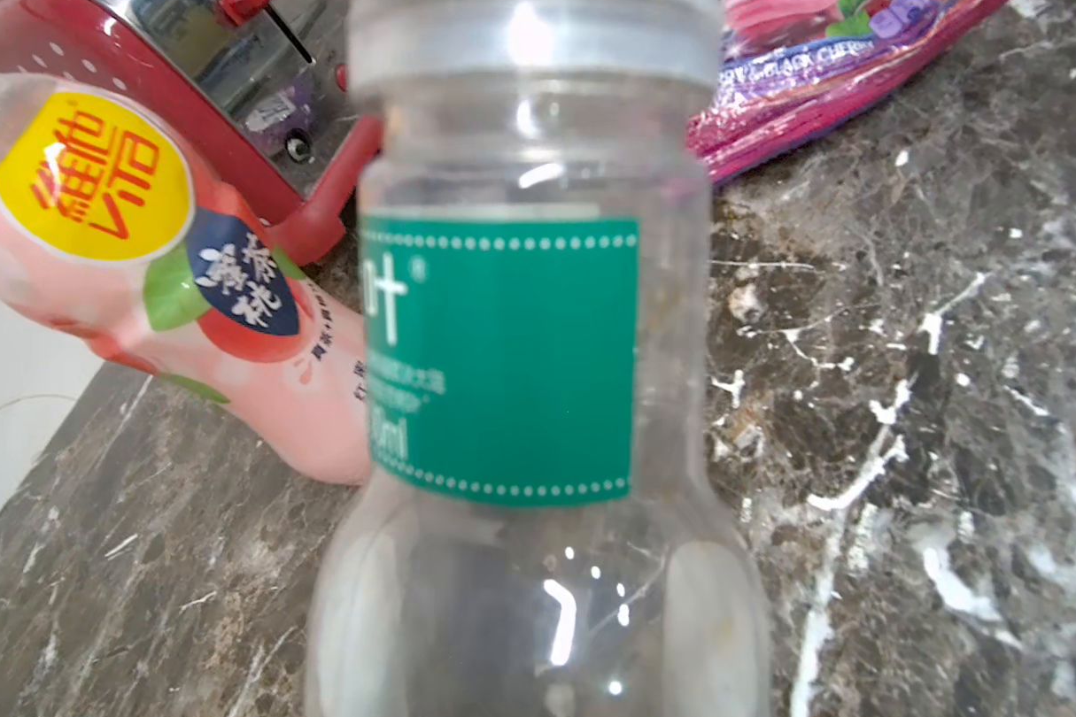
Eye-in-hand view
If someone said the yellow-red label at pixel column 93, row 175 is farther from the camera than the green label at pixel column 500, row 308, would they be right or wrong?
Right.
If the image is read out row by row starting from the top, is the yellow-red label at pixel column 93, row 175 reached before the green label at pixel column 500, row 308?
Yes.
